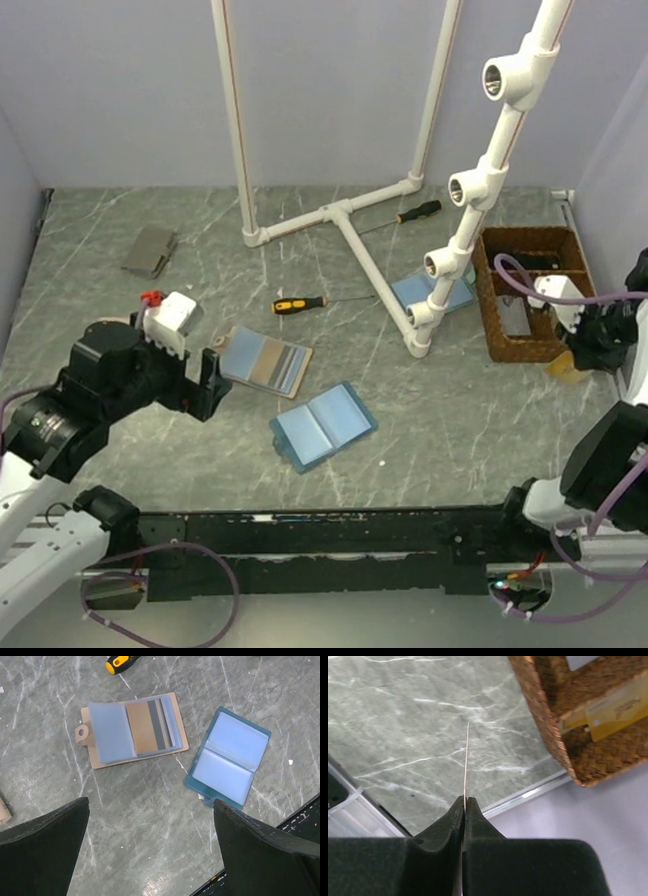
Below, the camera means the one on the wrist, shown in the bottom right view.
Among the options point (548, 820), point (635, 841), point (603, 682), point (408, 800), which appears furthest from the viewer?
point (548, 820)

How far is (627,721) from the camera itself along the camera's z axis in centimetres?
29.5

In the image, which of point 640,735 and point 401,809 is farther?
point 401,809

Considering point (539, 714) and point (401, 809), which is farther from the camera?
point (401, 809)

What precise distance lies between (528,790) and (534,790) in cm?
1.0

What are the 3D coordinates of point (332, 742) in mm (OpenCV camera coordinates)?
(-200, -43, 265)

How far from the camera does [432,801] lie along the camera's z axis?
0.33 m

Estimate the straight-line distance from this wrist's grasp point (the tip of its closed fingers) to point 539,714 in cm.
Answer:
13.7

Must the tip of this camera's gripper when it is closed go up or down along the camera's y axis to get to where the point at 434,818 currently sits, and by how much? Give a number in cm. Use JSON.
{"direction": "down", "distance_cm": 5.0}

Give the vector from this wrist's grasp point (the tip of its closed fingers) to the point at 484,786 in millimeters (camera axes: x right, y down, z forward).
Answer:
(9, -2, 180)

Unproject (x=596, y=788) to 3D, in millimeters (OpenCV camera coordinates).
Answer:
(169, 20, 350)

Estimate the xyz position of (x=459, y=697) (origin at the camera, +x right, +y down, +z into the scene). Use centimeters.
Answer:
(-3.5, -9.4, 25.7)

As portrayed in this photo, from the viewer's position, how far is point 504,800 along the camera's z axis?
347 mm

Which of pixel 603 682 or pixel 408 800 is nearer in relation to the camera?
pixel 603 682

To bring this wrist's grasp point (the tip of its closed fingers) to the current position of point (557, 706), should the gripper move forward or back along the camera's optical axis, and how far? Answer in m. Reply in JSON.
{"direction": "forward", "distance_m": 0.075}

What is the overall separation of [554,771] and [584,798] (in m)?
0.07

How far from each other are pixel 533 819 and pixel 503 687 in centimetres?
21.1

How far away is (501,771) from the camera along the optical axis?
0.32 m

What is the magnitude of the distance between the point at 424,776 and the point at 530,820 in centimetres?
18.3

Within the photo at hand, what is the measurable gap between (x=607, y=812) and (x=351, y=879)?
0.34 m

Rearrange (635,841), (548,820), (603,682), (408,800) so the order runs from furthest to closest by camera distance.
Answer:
1. (548,820)
2. (408,800)
3. (635,841)
4. (603,682)

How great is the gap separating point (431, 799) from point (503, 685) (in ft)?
0.63

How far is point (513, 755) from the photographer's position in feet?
1.01

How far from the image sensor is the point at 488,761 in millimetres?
307

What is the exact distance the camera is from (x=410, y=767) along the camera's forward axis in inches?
11.67

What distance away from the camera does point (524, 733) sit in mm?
292

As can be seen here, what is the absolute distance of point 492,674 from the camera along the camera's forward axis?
0.25 metres
